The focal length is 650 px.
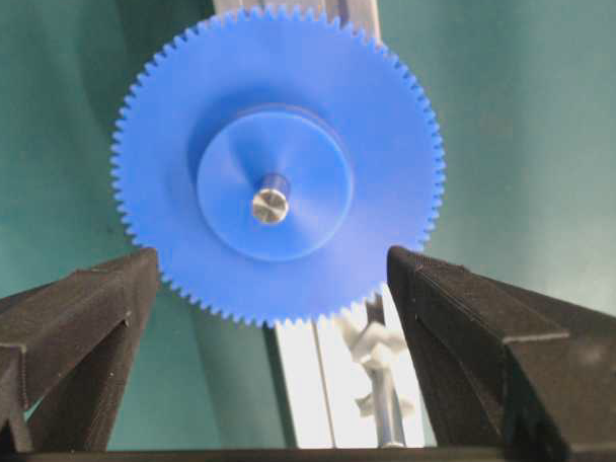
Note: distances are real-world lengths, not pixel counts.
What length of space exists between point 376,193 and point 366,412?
14.0 cm

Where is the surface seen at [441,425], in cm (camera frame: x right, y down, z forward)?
(2.6, 3.8, 12.8)

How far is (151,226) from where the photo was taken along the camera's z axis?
218mm

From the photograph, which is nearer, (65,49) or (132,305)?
(132,305)

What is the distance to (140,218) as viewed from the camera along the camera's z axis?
217 millimetres

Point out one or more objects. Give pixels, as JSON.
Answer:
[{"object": "metal shaft", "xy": [271, 206]}]

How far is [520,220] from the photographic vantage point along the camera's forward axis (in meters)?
0.300

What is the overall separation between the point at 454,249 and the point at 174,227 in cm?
14.6

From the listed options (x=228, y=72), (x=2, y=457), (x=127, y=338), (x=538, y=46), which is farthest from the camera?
(x=538, y=46)

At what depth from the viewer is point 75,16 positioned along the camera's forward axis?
0.272 metres

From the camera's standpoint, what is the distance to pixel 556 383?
0.292ft

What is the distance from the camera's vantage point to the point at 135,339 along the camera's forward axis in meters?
0.149

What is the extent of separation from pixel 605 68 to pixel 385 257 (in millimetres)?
138

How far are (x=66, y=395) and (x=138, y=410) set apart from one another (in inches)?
9.11

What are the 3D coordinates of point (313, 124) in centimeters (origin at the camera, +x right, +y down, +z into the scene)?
(0.2, -3.3, 19.9)

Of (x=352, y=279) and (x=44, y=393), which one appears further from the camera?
(x=352, y=279)

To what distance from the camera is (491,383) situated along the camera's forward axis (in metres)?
0.099

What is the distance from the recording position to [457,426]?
12.5 cm
